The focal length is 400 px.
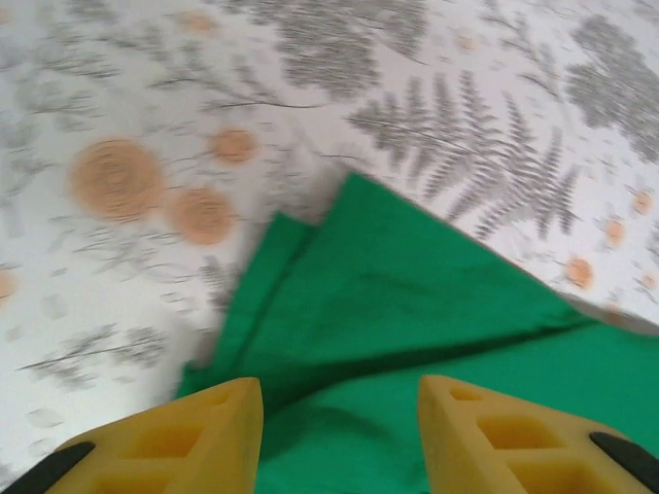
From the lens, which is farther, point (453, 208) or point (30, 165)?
point (453, 208)

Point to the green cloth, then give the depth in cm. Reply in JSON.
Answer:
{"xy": [412, 309], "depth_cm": 20.5}

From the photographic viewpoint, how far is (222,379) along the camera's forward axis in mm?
180

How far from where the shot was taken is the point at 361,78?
0.744 feet

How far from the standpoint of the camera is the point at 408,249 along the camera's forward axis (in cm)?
21.1

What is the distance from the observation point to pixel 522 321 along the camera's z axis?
22.3 cm

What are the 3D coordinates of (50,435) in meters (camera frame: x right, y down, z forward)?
(-0.116, 0.078, 0.163)

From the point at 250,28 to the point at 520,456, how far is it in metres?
0.225

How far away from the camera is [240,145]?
0.202 meters

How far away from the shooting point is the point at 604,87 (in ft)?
0.916

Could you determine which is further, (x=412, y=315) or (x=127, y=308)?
(x=412, y=315)

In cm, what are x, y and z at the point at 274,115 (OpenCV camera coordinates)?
(-3.1, -6.9, 20.9)

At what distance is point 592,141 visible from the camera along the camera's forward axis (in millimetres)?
269

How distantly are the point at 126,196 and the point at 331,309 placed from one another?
10.9 cm

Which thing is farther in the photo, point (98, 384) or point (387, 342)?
point (387, 342)

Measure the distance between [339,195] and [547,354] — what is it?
0.146 m

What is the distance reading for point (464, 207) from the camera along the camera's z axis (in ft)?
0.766

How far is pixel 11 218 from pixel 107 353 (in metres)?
0.071
